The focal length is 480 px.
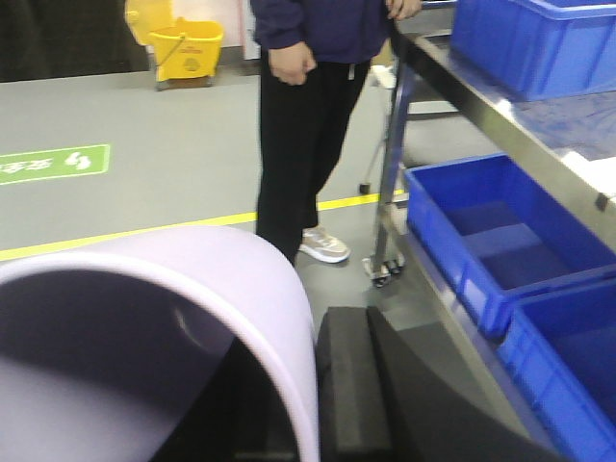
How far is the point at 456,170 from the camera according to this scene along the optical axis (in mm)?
1333

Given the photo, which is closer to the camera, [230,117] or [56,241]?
[56,241]

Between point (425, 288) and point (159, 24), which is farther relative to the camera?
point (159, 24)

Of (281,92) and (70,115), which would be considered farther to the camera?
(70,115)

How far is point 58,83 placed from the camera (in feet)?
10.236

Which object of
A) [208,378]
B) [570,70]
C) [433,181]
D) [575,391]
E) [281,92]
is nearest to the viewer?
[208,378]

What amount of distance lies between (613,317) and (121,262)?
1.230m

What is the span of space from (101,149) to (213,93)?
837 millimetres

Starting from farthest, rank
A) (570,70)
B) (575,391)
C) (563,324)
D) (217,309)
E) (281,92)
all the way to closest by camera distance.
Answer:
(281,92), (563,324), (570,70), (575,391), (217,309)

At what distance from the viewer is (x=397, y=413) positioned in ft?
0.240

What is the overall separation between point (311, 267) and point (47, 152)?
5.165 feet

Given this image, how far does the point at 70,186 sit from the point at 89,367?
2318mm

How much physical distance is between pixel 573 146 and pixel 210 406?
0.810m

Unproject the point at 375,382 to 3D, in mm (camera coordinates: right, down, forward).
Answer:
(13, 32, 90)

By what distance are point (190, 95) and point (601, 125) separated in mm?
2567

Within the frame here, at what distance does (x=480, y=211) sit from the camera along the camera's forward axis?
4.607 ft

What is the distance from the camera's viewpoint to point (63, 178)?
7.417 ft

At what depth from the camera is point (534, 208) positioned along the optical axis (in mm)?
1317

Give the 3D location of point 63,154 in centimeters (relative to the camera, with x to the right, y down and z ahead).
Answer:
(-123.2, -30.3, 243.3)

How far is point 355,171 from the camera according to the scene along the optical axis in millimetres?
2340

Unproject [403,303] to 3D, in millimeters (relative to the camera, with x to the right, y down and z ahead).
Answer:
(338, 312, 1661)

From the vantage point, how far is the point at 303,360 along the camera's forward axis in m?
0.095

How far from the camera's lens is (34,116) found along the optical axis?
2.755m
